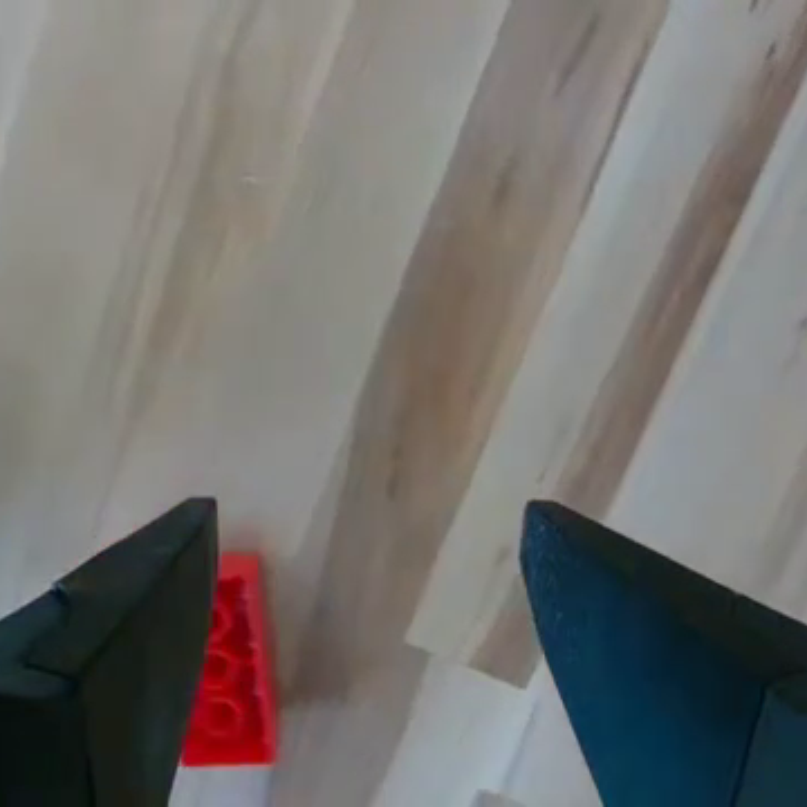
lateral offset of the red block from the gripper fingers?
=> 1.4 inches left
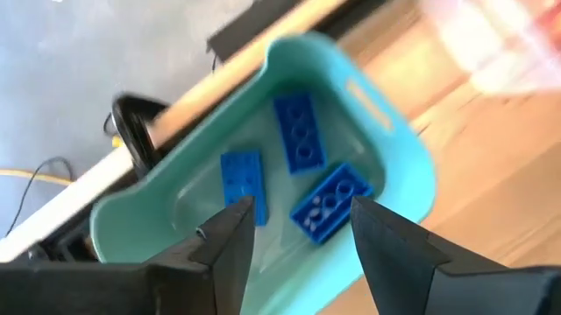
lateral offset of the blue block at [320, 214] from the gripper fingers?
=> 0.8 inches right
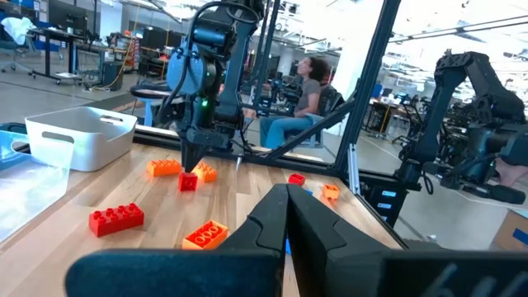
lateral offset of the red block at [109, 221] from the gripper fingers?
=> 8.9 inches left
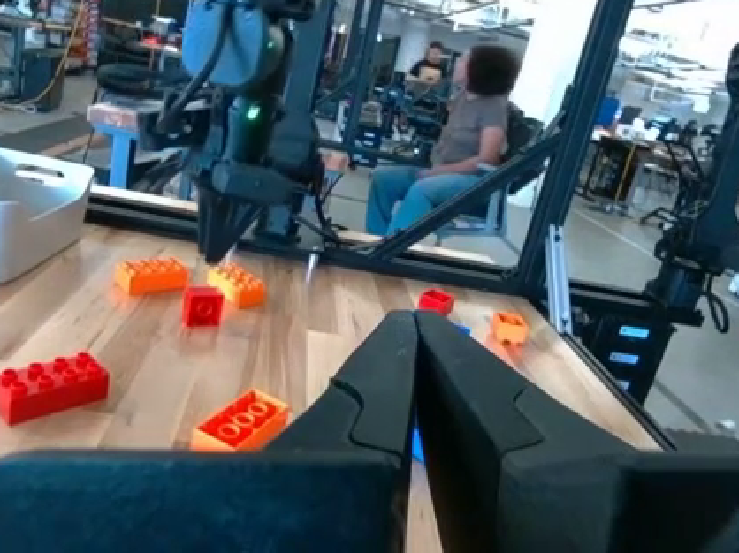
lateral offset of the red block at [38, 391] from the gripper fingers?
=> 8.9 inches left
